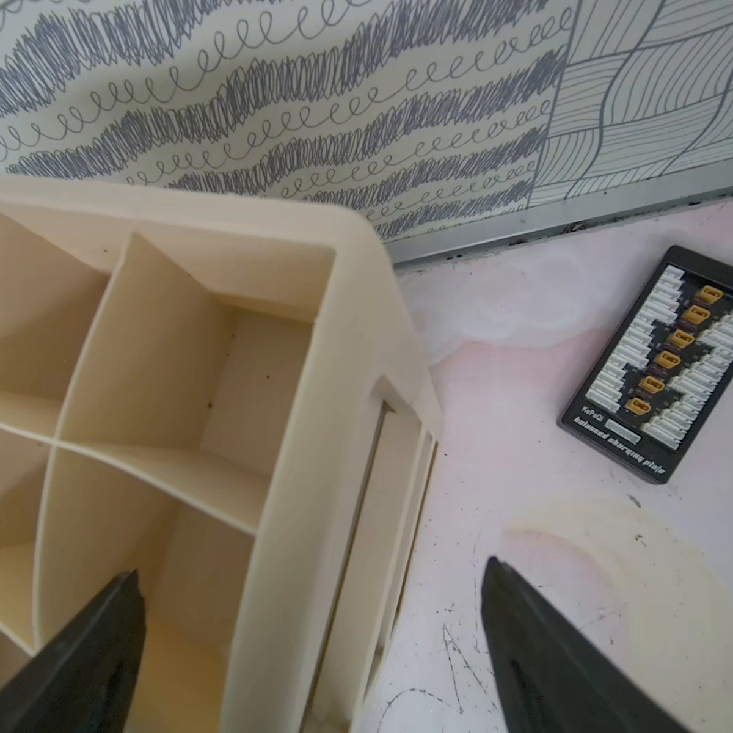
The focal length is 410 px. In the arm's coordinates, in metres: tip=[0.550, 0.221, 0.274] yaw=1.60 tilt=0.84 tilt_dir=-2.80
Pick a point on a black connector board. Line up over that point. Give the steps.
Black connector board: at (672, 357)
Spot straight below the gripper: (312, 593)
Gap right in the image: about 0.176 m
Gap up in the image: about 0.107 m
Image right, in the arm's axes = (cos(yaw), sin(yaw)) = (cos(1.60), sin(1.60)) = (-0.029, 1.000)
Image up, in the arm's axes = (-sin(yaw), cos(yaw)) = (-1.000, -0.029)
Move = gap right * image right + gap up * image up = 0.176 * (-0.029, 1.000) + 0.107 * (-1.000, -0.029) = (-0.112, 0.173) m
New position = tip + move = (0.550, 0.221) + (-0.112, 0.173) = (0.438, 0.394) m
Length of the move = sqrt((-0.112)^2 + 0.173^2) = 0.206 m
Lined up before the move (within 0.02 m)? 0.206 >= 0.02, so no
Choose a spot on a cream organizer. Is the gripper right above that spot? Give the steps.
Cream organizer: at (81, 383)
Spot straight below the gripper: (312, 593)
Gap right in the image: about -0.046 m
Gap up in the image: about 0.042 m
Image right, in the arm's axes = (cos(yaw), sin(yaw)) = (cos(1.60), sin(1.60)) = (-0.029, 1.000)
Image up, in the arm's axes = (-sin(yaw), cos(yaw)) = (-1.000, -0.029)
Move = gap right * image right + gap up * image up = -0.046 * (-0.029, 1.000) + 0.042 * (-1.000, -0.029) = (-0.041, -0.047) m
New position = tip + move = (0.550, 0.221) + (-0.041, -0.047) = (0.509, 0.174) m
Length of the move = sqrt((-0.041)^2 + (-0.047)^2) = 0.062 m
Lined up (within 0.02 m)? 0.062 >= 0.02, so no
